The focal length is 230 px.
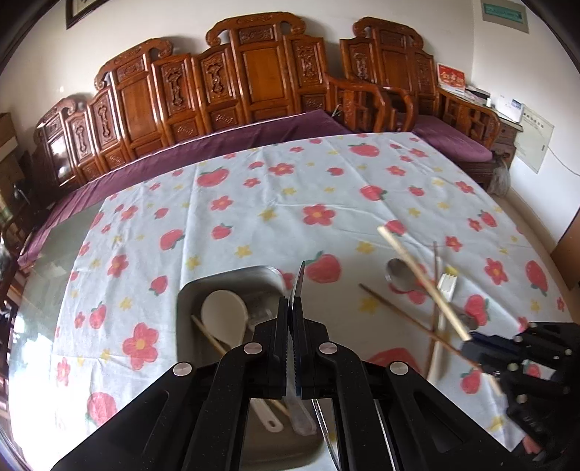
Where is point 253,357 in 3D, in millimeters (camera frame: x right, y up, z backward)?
(-13, -43, -71)

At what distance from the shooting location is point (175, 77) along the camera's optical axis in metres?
0.859

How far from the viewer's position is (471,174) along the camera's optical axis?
830 mm

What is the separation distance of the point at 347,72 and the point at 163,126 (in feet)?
3.440

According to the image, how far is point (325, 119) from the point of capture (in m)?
0.989

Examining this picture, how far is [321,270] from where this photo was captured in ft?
0.980

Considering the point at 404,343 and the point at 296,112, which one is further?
the point at 296,112

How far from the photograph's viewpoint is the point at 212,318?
0.238 m

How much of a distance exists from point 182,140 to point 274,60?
65.0 centimetres

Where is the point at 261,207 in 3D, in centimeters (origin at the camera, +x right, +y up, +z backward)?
(-5.0, 5.0, -39.9)

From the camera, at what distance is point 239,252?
33.2 cm

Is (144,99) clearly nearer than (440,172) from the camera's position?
No

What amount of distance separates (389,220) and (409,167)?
0.216 meters

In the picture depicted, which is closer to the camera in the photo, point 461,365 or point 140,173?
point 461,365

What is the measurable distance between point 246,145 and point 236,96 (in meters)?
0.387

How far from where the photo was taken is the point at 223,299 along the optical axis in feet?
0.805

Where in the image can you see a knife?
(299,282)

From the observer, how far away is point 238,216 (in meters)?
0.390
